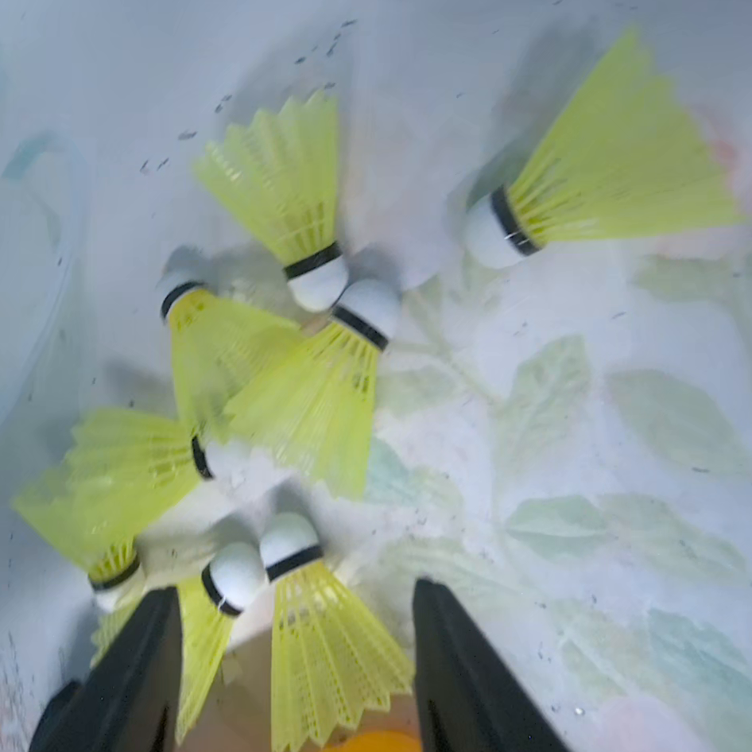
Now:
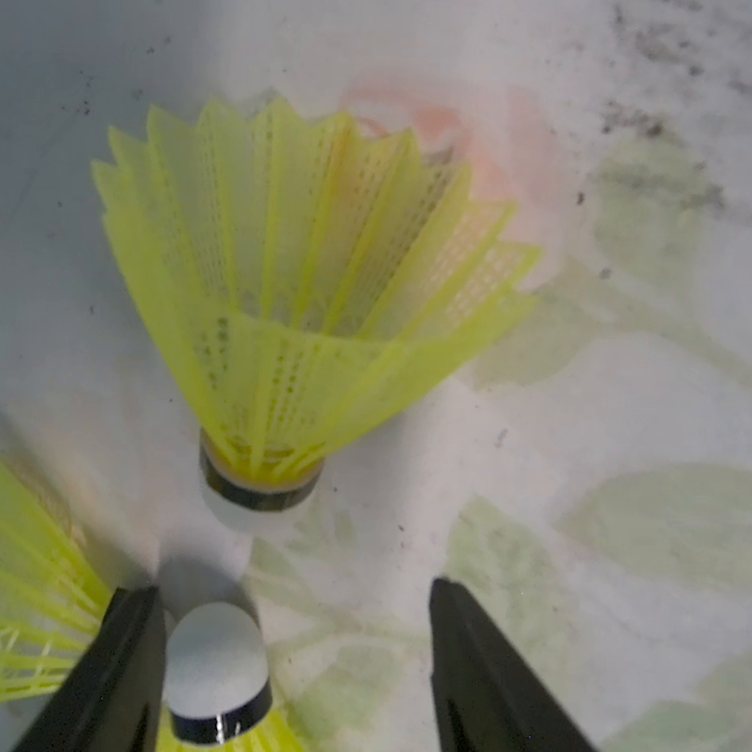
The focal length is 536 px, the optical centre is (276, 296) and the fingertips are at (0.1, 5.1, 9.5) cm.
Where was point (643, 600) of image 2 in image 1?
[615, 438]
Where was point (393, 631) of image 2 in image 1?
[467, 374]
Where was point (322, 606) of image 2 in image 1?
[439, 336]
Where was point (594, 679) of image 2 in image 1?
[554, 464]
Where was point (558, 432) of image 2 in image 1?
[649, 330]
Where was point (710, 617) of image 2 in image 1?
[640, 466]
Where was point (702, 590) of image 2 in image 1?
[648, 450]
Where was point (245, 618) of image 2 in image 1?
[395, 305]
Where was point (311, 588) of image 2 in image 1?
[442, 323]
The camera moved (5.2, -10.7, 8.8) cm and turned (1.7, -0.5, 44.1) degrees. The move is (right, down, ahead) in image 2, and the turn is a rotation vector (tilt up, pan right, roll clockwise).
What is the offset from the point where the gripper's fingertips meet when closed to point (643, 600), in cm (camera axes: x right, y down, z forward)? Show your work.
In image 1: (615, 438)
Lens distortion: small
Without the rotation = (615, 438) rotated by (-1.7, 0.5, -44.1) degrees = (631, 174)
Parallax in y = 174 - 600 = -426 px
Pixels from centre = 174 - 296 = -122 px
Depth = (focal length * move down - pixels from centre * move ahead) / parallax = (536 * (-10.7) - (-122) * 8.8) / (-426) = (-5735.2 - (-1073.6)) / (-426) = -4661.6 / (-426) = 10.9 cm
Right of the camera ~ 7.4 cm
Down from the camera ~ 5.7 cm
Offset = (right, down, depth) - fingertips = (7.4, 5.7, 10.9) - (0.1, 5.1, 9.5) = (7.3, 0.6, 1.4) cm
Would the fingertips close on that exact spot? no
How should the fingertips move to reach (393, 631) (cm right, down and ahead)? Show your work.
In image 1: (467, 374)
Lens distortion: small
Without the rotation = (467, 374) rotated by (-1.7, 0.5, -44.1) degrees = (478, 231)
Parallax in y = 231 - 631 = -400 px
Pixels from centre = 231 - 296 = -65 px
Depth = (focal length * move down - pixels from centre * move ahead) / parallax = (536 * (-10.7) - (-65) * 8.8) / (-400) = (-5735.2 - (-572)) / (-400) = -5163.2 / (-400) = 12.9 cm
Right of the camera ~ 2.8 cm
Down from the camera ~ 7.5 cm
Offset = (right, down, depth) - fingertips = (2.8, 7.5, 12.9) - (0.1, 5.1, 9.5) = (2.7, 2.4, 3.4) cm
Would the fingertips close on that exact spot? no
